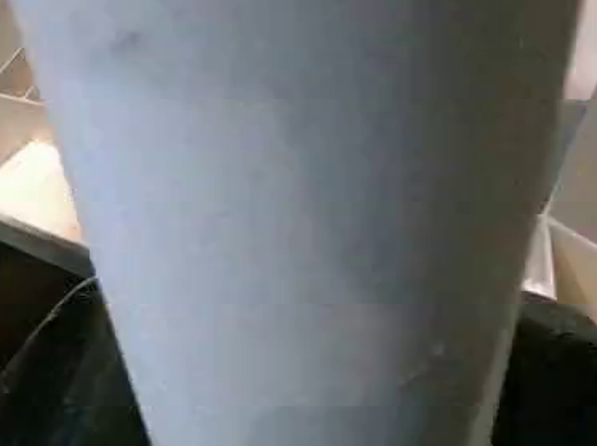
Taking the leg at pixel 303,238 as the reference, the point at 68,360 is farther away by 0.9 in.
Taking the point at 520,394 as the reference, the point at 60,283 is farther away by 6.3 in.
Judging by eye, the point at 183,352 is 2.2 in from the camera.
In camera coordinates, the point at 245,211 has a depth of 1.9 in.
distance from the point at 183,352 to the leg at pixel 303,238 is roughly 0.7 in
As the crow flies, the point at 450,326 to the point at 520,394 is 1.4 in.
The camera sees the point at 375,75 at a depth of 1.7 in.
Along the camera's viewing axis, the point at 450,326 is 2.1 in out.
